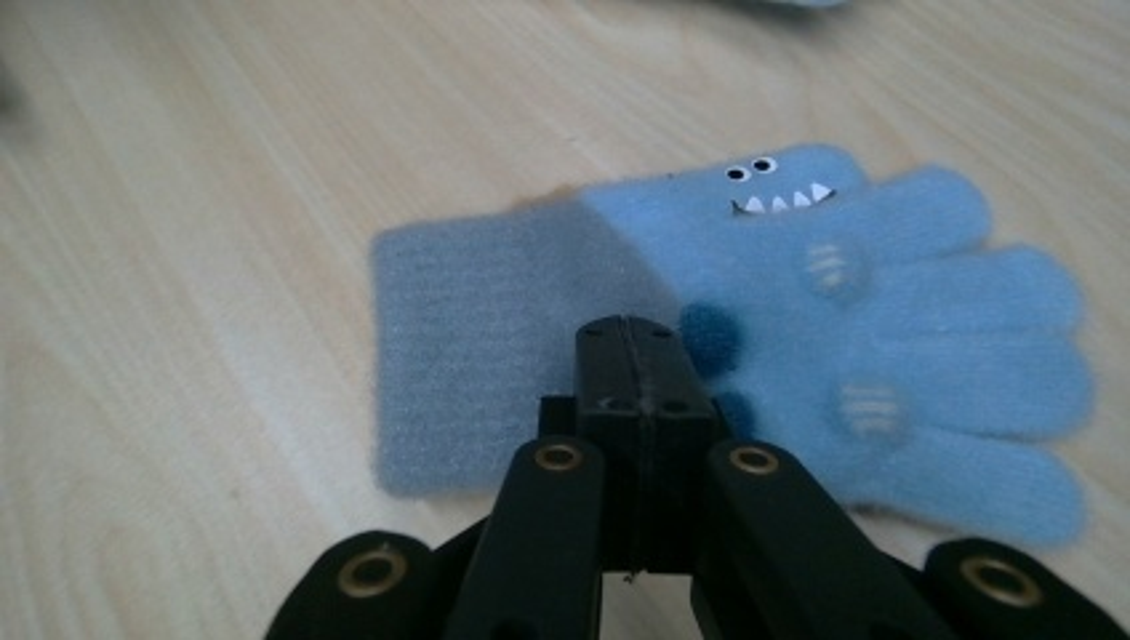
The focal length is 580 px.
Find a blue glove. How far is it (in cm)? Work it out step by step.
Location: (803, 321)
Opposite edges: (376, 302), (1083, 356)
Span in the image = √((1083 − 376)² + (356 − 302)²) = 709 px
True span ≈ 14.7 cm
Distance = focal length × true span ÷ span in the image = 580 × 14.7 ÷ 709 = 12.0 cm
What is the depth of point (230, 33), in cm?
16.4
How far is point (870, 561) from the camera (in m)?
0.054
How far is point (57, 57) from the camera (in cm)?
16.7
